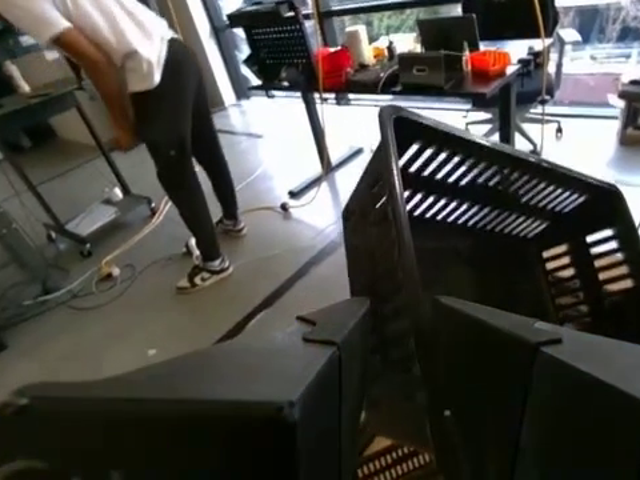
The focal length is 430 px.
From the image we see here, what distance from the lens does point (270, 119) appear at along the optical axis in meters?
4.94

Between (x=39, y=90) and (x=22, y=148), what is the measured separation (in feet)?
9.96

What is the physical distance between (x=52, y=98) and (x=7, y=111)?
0.853 feet

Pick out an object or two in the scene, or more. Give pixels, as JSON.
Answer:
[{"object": "basket", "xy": [499, 228]}]

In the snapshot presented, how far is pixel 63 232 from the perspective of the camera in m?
3.27

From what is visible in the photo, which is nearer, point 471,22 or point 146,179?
point 471,22

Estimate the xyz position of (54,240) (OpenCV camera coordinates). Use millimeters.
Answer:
(-2006, 6, 3466)

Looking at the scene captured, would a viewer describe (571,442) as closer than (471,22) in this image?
Yes

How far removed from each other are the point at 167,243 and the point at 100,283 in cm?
48.4

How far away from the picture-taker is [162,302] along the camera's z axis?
2.55 meters

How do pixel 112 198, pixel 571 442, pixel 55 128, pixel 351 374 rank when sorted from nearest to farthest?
1. pixel 571 442
2. pixel 351 374
3. pixel 112 198
4. pixel 55 128

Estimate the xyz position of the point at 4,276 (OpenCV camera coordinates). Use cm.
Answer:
(-205.9, 24.2, 302.5)

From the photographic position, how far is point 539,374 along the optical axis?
60mm

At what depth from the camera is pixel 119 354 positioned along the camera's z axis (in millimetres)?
2251

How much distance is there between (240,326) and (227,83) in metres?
4.04

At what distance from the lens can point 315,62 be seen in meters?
2.24

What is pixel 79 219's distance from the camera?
3.40 meters

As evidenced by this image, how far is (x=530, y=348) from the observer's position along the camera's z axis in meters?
0.06
